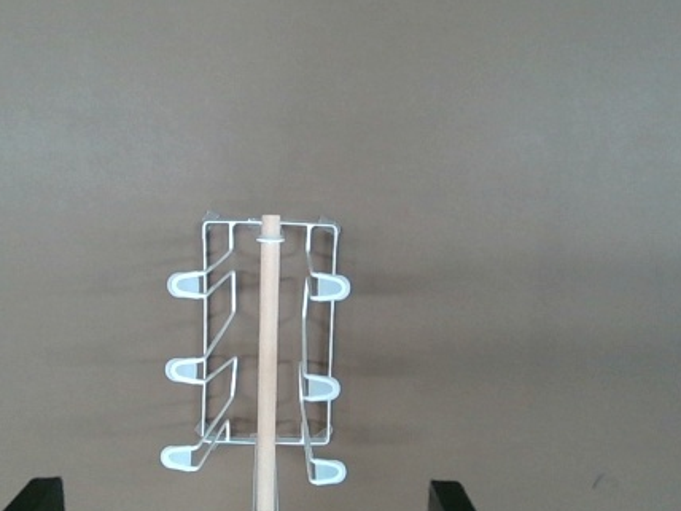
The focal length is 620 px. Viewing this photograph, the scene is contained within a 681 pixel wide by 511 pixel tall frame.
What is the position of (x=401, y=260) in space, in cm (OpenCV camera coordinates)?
(6.0, 0.5, 62.7)

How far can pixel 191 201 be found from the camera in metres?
0.600

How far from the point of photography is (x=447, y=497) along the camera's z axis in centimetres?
15.0

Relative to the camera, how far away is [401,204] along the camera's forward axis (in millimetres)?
622

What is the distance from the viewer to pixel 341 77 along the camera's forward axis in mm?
603

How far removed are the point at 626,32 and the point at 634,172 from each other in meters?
0.134

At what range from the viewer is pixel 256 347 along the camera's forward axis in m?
0.623

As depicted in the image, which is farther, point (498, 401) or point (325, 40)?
point (498, 401)

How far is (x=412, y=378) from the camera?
0.641 metres

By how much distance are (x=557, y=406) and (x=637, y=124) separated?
294 millimetres

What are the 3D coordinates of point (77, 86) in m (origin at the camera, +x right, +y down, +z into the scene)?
(-0.253, -0.162, 0.578)

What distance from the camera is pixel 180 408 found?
62.1cm

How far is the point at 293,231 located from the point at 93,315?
0.220 metres

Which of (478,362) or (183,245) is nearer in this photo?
(183,245)

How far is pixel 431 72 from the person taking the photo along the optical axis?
0.612 m

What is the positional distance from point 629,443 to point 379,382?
0.277 metres

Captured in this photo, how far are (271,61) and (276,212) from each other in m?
0.144

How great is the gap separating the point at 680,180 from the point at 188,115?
0.492 m

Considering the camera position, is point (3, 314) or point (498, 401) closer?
point (3, 314)

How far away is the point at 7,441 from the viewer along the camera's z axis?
1.983 ft

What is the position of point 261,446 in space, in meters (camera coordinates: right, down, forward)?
(-0.060, 0.144, 0.455)
